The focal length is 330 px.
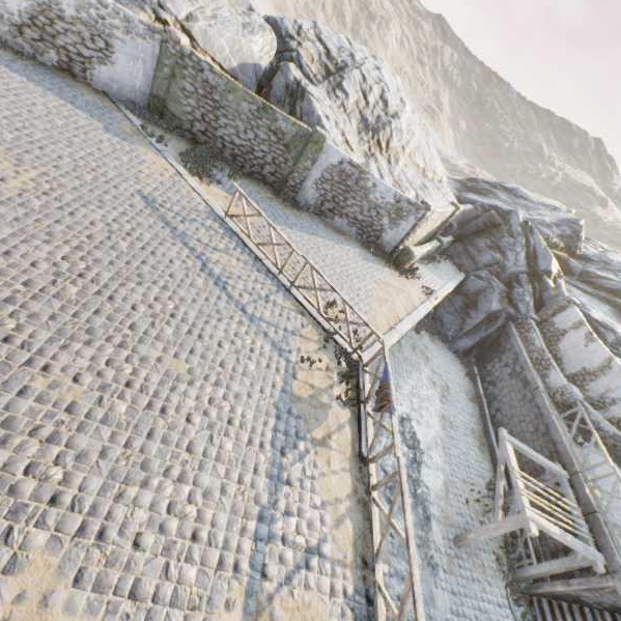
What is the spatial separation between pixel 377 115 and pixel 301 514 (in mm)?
22444

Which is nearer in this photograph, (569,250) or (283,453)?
(283,453)

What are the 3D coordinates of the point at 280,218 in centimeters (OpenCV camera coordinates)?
(-124, -386, 1396)

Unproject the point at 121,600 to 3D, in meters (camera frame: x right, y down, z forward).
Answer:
(-2.41, 3.71, 4.27)

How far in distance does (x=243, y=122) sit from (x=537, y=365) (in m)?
18.7

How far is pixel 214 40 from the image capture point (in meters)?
14.3

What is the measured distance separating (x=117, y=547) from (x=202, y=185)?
1130cm

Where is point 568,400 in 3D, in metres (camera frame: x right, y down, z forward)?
(11.87, 4.14, 14.94)

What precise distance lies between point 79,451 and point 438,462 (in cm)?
1305

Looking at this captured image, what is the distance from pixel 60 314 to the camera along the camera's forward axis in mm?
6412

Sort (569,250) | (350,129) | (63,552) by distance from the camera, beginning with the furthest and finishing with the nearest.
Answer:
(569,250), (350,129), (63,552)

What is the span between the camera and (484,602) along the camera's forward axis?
1046cm

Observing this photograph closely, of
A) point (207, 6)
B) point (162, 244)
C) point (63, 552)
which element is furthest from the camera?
point (207, 6)

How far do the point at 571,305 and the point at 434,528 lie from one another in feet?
50.0

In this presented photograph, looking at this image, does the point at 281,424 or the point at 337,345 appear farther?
the point at 337,345

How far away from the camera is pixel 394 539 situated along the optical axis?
409 inches

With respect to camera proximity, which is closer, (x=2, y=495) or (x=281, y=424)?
(x=2, y=495)

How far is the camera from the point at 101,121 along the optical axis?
11.8 meters

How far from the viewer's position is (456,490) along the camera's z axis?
13170 mm

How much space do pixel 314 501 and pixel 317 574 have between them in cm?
114

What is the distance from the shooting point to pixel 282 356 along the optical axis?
8.63m

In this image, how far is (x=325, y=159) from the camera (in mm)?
14549

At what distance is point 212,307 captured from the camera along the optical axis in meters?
8.53
